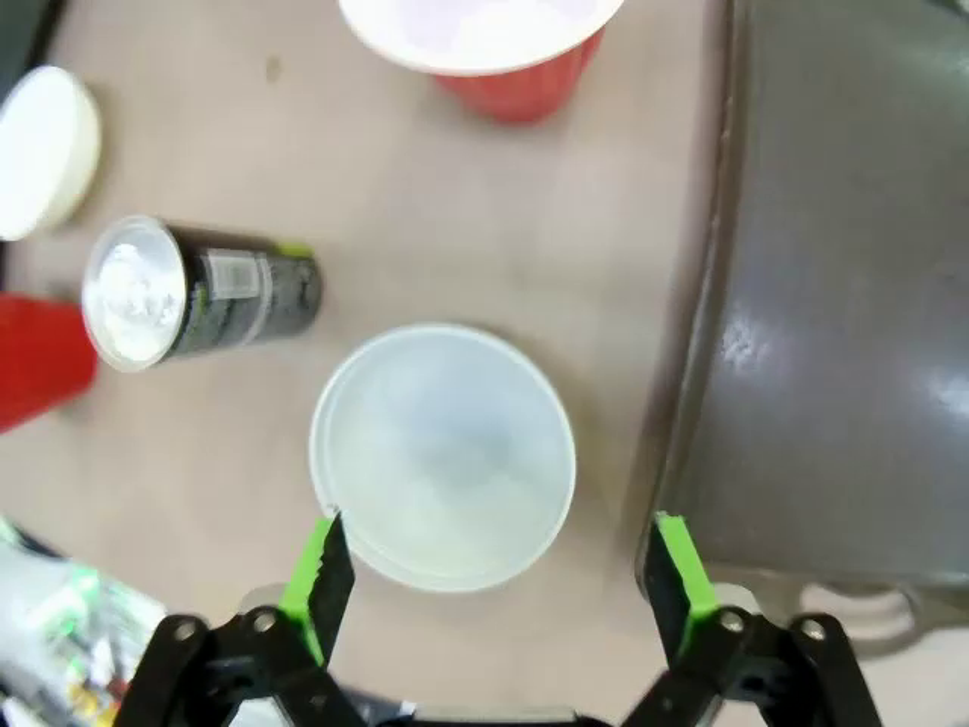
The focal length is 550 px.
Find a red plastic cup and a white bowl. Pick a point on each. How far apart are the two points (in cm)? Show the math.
Red plastic cup: at (49, 359), depth ≈ 25.1 cm
White bowl: at (442, 447), depth ≈ 26.9 cm
Offset in the image plane ≈ 23.9 cm
Depth offset = 26.9 − 25.1 = 1.8 cm
Total distance = √(offset in the image plane² + depth offset²) = √(23.9² + 1.8²) = 24.0 cm
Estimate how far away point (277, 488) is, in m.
0.289
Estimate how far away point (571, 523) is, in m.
0.265
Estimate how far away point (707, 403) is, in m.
0.244
